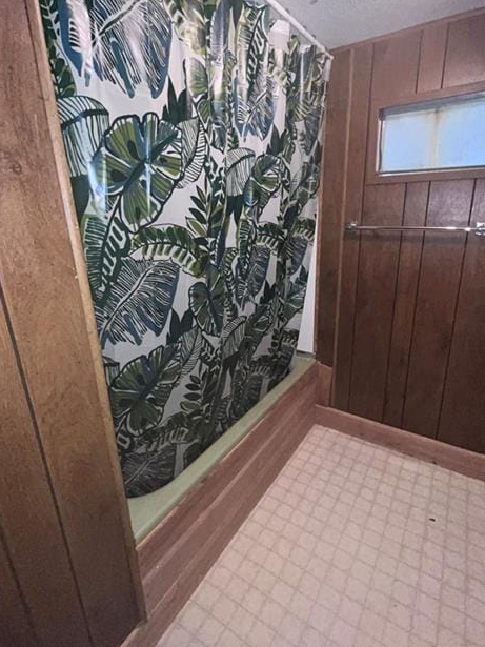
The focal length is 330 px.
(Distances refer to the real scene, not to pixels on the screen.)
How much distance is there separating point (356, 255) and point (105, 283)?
1.23m

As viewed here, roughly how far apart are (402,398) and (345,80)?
1551mm

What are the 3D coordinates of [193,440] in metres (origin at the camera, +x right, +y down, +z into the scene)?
(-0.17, 0.42, 1.24)

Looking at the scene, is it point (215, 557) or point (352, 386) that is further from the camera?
point (352, 386)

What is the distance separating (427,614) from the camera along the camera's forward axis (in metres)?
1.10

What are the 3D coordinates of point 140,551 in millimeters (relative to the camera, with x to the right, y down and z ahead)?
(-281, 631, 985)

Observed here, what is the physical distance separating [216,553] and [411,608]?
669 millimetres

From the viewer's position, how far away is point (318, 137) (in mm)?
1453

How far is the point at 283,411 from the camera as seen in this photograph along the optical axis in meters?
1.64

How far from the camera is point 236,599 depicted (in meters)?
1.17

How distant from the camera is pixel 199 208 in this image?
986mm

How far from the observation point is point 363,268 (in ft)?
5.25

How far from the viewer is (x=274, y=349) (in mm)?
1628

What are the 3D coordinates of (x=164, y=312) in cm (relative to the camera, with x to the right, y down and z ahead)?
(-23, -4, 100)

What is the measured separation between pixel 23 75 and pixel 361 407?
187 cm

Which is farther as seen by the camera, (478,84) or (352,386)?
(352,386)

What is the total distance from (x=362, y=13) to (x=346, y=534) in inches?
79.4

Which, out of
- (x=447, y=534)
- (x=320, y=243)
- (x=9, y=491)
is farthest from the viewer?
(x=320, y=243)

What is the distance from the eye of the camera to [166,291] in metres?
0.98

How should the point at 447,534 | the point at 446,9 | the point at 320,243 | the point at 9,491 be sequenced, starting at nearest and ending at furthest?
1. the point at 9,491
2. the point at 446,9
3. the point at 447,534
4. the point at 320,243

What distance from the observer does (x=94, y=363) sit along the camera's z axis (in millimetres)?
714

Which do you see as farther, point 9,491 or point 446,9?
point 446,9

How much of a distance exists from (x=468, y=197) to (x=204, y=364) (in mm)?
1243
